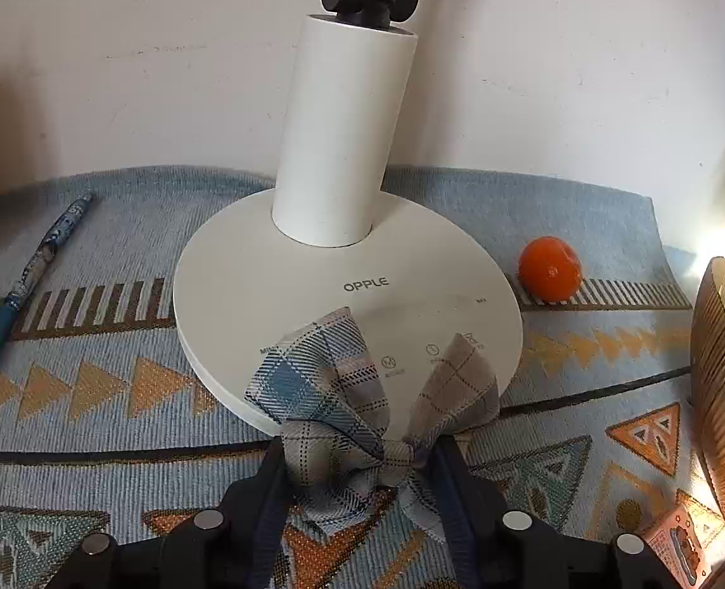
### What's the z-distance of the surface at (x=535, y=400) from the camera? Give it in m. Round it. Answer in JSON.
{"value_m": 0.16}

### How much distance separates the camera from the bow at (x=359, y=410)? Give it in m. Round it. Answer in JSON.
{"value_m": 0.11}

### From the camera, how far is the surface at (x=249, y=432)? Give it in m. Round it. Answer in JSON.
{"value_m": 0.13}

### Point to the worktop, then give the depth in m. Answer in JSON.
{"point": [48, 493], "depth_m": 0.09}

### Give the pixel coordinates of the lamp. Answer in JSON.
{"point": [346, 277]}

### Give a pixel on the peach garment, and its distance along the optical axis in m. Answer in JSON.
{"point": null, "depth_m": null}

